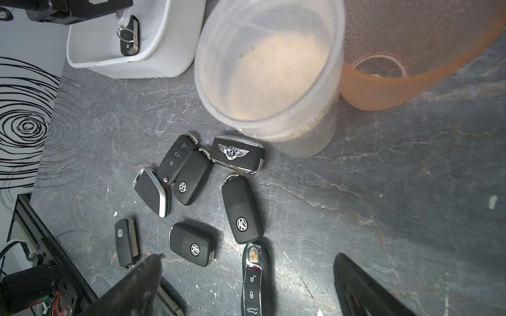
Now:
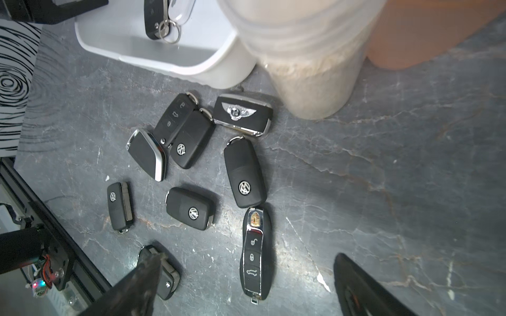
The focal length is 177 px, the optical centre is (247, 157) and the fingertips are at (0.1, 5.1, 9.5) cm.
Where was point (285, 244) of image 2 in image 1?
[284, 279]
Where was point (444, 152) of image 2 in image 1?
[425, 187]
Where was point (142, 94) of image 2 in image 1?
[147, 135]
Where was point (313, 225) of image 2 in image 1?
[310, 260]
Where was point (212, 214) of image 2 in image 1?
[213, 250]
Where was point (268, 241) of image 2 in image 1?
[266, 277]
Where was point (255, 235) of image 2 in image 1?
[254, 271]
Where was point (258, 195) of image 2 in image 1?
[255, 231]
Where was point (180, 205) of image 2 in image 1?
[183, 242]
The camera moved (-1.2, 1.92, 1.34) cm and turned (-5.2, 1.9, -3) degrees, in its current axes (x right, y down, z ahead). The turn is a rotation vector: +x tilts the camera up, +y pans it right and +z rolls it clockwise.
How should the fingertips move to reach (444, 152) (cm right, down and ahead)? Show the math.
Same point in image 1: (425, 187)
Lens distortion: small
Corrected for the turn = (425, 187) rotated by (5.2, -1.9, 3) degrees = (410, 179)
Shift in x = 410 − 444 = -34 px
Pixels from centre = 410 − 247 = 163 px
Depth = (focal length × move right − pixels from centre × move ahead) ÷ shift = (177 × (-1.2) − 163 × 1.34) ÷ (-34) = (-212.4 − 218.42) ÷ (-34) = -430.82 ÷ (-34) = 12.7 cm
Right of the camera = (x − centre x) × depth ÷ focal length = (444 − 247) × 12.7 ÷ 177 = 14.1 cm
Down from the camera = (y − centre y) × depth ÷ focal length = (152 − 157) × 12.7 ÷ 177 = -0.4 cm
Offset = (right, down, depth) − fingertips = (14.1, -0.4, 12.7) − (0.1, 5.1, 9.5) = (14.0, -5.5, 3.2) cm
Between the fingers? no
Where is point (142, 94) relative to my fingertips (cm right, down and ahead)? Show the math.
Same point in image 1: (147, 135)
Lens distortion: small, but non-square pixels can throw off triangulation
Depth ≈ 26.4 cm
Right of the camera ≈ -15.7 cm
Down from the camera ≈ -8.7 cm
Offset = (right, down, depth) − fingertips = (-15.7, -8.7, 26.4) − (0.1, 5.1, 9.5) = (-15.8, -13.8, 16.9) cm
Between the fingers? no
